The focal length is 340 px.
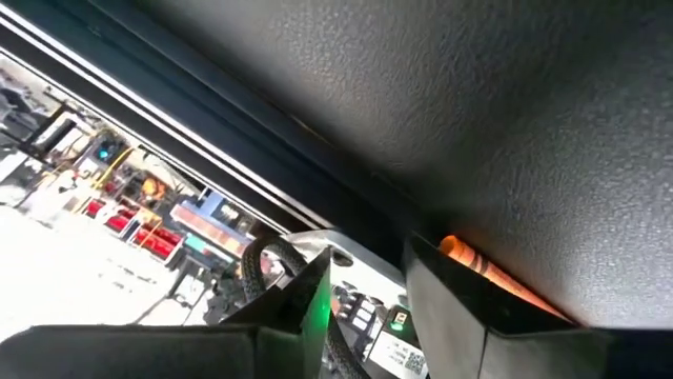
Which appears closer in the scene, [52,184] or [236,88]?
[236,88]

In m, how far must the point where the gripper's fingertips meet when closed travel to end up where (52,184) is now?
2.922

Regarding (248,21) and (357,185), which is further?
(357,185)

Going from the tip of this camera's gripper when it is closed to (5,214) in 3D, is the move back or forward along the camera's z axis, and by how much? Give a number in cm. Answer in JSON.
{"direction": "forward", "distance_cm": 208.8}

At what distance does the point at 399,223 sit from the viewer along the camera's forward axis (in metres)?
0.108

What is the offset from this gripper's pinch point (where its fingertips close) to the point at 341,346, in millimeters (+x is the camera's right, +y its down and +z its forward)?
(-10, 34, 8)

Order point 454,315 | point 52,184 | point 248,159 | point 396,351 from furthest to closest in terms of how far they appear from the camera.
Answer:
point 52,184 → point 396,351 → point 248,159 → point 454,315

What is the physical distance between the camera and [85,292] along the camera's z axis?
2307mm

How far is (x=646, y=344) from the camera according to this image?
3.4 cm

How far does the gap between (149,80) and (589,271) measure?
12.8cm

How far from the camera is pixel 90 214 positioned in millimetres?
2330

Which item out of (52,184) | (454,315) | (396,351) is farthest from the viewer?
(52,184)

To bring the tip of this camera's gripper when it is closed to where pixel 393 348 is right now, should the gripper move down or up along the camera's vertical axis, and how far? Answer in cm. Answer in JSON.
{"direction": "down", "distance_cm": 4.6}

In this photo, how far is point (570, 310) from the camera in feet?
0.401

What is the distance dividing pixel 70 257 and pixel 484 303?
293.4 cm

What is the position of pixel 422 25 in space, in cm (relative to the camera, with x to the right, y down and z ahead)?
(1.3, -2.6, 5.3)

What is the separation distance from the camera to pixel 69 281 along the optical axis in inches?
89.77

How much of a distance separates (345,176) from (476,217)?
4.0 centimetres

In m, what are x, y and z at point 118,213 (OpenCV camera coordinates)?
(-1.558, 0.143, 2.377)

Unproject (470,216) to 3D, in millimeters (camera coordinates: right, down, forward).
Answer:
(38, 7, 99)

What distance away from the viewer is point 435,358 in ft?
0.272

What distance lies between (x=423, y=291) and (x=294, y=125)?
57 mm

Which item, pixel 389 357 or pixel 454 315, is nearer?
pixel 454 315

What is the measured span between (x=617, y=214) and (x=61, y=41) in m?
0.130

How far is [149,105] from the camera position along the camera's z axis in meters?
0.088

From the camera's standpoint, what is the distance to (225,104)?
0.091 m

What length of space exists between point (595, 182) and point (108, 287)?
2.880 metres
